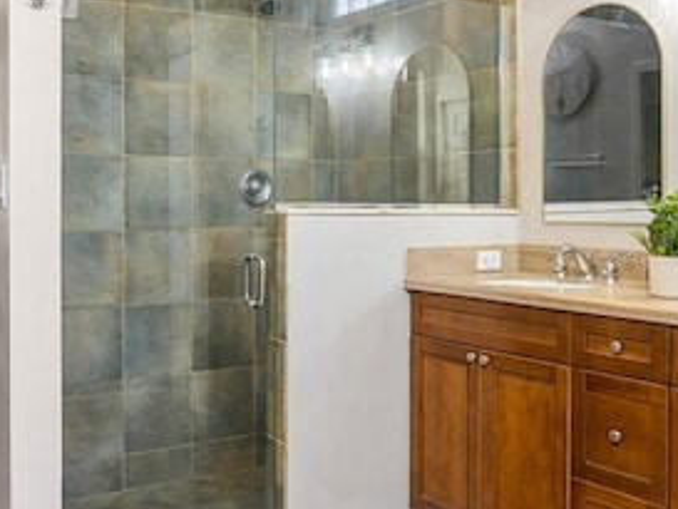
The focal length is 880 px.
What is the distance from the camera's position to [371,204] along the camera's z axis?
316 centimetres

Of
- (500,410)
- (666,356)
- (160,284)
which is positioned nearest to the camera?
(666,356)

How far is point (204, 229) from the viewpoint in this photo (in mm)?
3309

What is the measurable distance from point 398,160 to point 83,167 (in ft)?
3.86

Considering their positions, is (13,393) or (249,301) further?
(249,301)

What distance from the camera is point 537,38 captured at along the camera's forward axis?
3.43m

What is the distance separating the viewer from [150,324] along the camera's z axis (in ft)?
11.2

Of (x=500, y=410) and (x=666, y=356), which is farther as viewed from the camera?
(x=500, y=410)

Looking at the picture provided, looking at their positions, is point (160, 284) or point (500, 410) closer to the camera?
point (500, 410)

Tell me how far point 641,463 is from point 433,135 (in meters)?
1.49

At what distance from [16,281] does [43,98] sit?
1.68 ft

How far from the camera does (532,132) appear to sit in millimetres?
3451

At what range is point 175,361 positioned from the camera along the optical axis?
3.43 metres

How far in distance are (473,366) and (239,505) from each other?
1.02 m

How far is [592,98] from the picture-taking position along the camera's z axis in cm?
324

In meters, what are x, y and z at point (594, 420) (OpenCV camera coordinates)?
(0.72, 0.47, 2.56)

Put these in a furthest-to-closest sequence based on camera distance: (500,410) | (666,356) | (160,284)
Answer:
(160,284) → (500,410) → (666,356)

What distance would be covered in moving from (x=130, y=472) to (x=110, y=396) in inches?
12.1

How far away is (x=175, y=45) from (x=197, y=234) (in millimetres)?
740

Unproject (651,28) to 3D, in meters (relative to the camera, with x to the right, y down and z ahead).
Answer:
(1.07, -0.78, 3.04)

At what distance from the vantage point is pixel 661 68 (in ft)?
9.90

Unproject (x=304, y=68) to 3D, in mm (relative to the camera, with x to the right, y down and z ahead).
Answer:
(-133, -695, 3228)

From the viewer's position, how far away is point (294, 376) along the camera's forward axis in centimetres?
295
